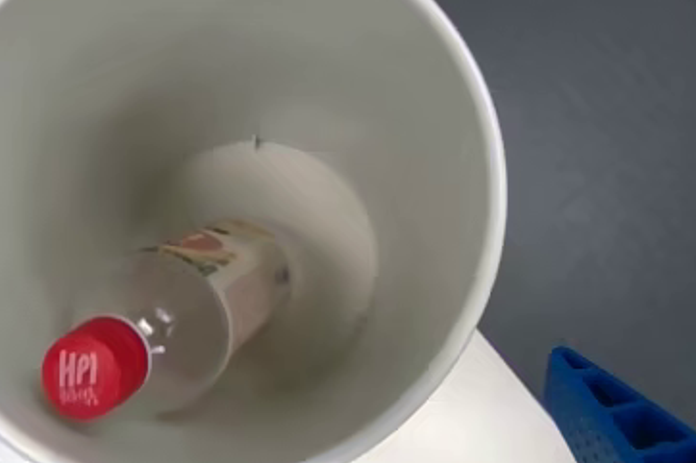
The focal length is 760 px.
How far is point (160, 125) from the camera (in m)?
0.432
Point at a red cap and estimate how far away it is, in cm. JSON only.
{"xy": [91, 369], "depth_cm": 25.5}
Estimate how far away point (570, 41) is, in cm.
127.2
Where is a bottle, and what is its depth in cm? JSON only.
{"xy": [164, 327], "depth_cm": 28.8}
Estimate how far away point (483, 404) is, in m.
0.445
